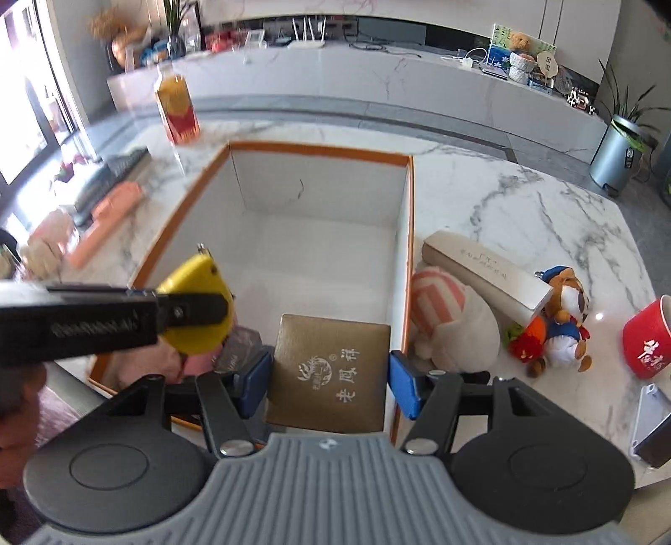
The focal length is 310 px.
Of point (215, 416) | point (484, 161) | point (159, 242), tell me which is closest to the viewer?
point (215, 416)

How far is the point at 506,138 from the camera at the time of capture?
4.621 ft

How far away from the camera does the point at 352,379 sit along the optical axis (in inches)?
4.97

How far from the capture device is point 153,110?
1748mm

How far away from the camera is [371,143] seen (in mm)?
545

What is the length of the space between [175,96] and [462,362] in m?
0.648

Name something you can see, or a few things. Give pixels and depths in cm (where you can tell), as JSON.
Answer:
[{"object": "bronze-gold case", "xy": [328, 373], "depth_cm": 12.8}, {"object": "mug", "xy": [647, 339]}]

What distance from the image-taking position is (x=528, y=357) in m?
0.279

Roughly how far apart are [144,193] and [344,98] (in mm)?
1472

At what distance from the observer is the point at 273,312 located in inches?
13.36

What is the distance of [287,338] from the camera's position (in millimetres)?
140

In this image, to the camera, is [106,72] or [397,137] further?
[106,72]

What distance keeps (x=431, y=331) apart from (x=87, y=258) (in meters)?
0.503

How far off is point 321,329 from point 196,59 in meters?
2.152

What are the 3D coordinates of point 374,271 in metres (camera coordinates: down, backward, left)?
(-0.013, -0.368, -0.051)

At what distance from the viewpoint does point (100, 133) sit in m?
1.674

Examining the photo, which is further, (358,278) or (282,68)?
(282,68)

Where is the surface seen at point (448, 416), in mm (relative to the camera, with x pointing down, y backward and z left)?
(32, -68, -29)
